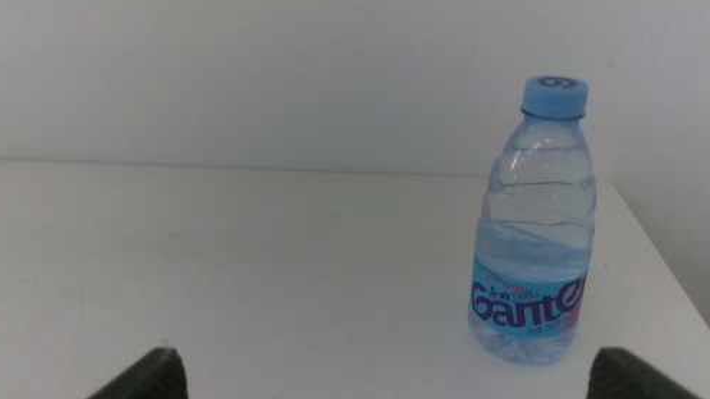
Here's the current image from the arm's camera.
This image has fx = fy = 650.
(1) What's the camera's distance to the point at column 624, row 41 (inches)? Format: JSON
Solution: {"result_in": 22.9}
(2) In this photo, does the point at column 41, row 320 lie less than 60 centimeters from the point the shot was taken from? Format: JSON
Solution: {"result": true}
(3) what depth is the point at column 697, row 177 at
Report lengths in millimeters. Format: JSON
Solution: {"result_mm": 638}
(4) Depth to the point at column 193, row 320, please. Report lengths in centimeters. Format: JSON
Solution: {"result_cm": 41.6}
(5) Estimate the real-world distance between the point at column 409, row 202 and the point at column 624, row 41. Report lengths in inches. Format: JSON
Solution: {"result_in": 9.2}
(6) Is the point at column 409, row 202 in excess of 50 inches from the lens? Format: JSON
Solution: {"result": false}
